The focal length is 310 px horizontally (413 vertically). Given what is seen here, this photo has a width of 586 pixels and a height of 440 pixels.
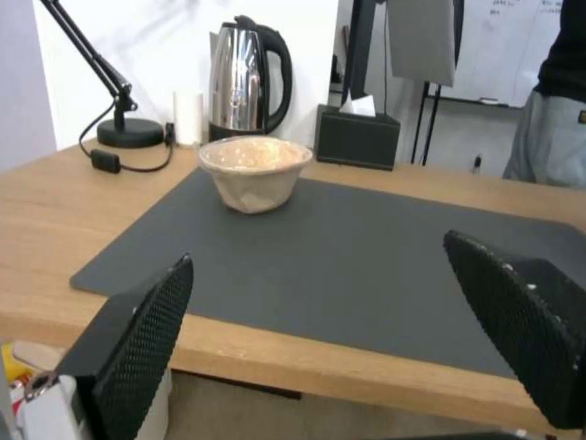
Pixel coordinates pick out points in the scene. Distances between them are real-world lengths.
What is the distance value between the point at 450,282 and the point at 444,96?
2583 mm

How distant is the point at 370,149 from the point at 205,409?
3.002 feet

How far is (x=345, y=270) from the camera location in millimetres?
387

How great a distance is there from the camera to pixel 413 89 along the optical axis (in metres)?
2.626

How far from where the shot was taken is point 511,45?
237.7 cm

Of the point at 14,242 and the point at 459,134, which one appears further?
the point at 459,134

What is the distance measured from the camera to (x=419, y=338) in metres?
0.302

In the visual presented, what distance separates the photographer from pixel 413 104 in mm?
2666

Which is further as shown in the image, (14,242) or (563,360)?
(14,242)

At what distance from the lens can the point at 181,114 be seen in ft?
2.338

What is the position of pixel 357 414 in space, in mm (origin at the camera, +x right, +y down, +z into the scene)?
(256, 578, 1202)

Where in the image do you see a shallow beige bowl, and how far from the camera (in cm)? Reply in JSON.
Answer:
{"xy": [255, 170], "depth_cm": 42.3}

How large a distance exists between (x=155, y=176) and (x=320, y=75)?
483mm

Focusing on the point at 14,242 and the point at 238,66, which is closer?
the point at 14,242

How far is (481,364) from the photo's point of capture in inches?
11.22

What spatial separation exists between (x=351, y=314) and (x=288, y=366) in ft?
0.310

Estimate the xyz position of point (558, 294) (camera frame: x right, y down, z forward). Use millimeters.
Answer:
(69, 14, 80)

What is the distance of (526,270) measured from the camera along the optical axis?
0.088 m
